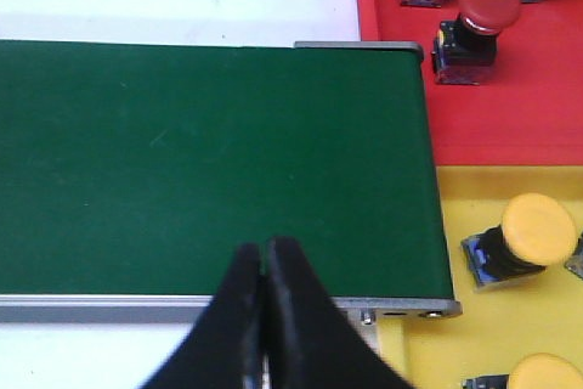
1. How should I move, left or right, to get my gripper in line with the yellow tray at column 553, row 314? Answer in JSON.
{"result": "right"}
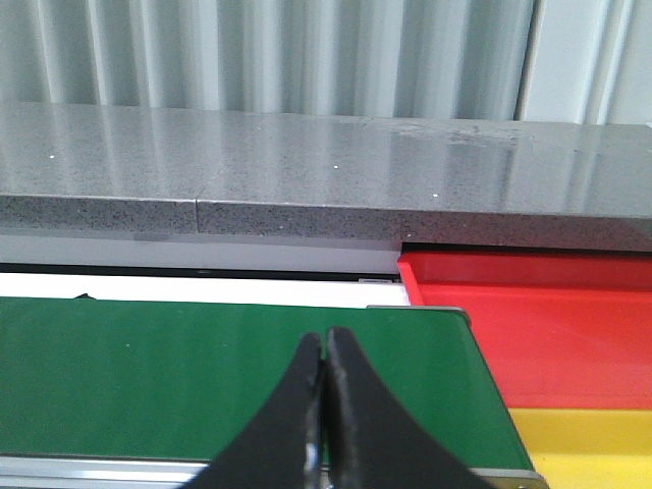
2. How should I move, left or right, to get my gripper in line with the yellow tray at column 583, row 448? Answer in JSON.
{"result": "right"}
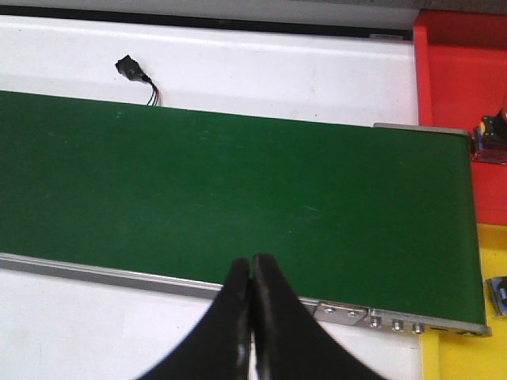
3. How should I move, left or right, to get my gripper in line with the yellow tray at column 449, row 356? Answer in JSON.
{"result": "right"}
